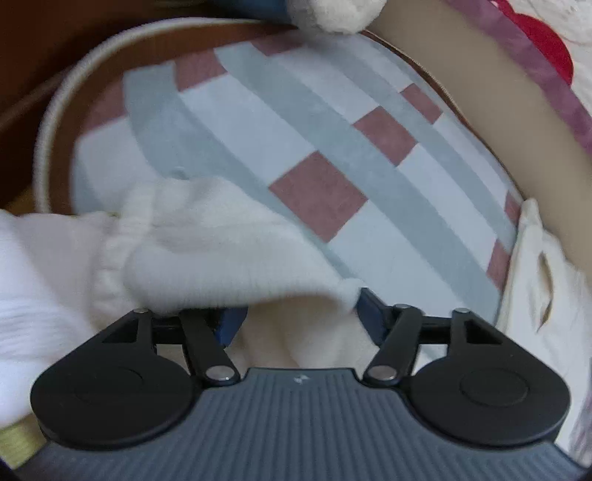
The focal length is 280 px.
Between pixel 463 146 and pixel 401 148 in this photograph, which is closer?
pixel 401 148

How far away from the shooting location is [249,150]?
243mm

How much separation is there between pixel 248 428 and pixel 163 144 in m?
0.225

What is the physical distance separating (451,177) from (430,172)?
0.047 meters

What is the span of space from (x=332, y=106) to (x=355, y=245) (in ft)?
0.567

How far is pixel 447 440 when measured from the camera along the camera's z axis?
0.038m

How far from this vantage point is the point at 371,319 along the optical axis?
10.9cm

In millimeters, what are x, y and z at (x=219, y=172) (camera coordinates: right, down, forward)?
(-67, -52, 224)

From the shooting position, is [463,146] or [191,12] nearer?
[191,12]

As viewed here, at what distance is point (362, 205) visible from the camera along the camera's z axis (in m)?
0.267

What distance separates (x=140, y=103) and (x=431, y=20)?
428mm

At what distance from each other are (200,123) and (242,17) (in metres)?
0.176

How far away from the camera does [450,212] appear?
12.37 inches

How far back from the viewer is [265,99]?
27.3 centimetres

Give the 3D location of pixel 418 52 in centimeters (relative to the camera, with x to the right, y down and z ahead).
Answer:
(19.9, -30.5, 36.1)

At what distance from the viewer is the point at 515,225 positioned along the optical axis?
1.230 feet

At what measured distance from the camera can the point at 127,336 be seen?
75 mm

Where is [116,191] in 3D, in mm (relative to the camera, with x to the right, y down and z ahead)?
(-137, -32, 174)

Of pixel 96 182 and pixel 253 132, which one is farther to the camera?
pixel 253 132

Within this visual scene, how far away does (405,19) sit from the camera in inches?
12.97

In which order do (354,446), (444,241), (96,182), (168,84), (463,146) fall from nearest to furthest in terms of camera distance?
(354,446), (96,182), (168,84), (444,241), (463,146)

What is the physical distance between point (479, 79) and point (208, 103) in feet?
1.316

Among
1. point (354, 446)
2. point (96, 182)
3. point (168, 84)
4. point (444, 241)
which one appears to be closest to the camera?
point (354, 446)
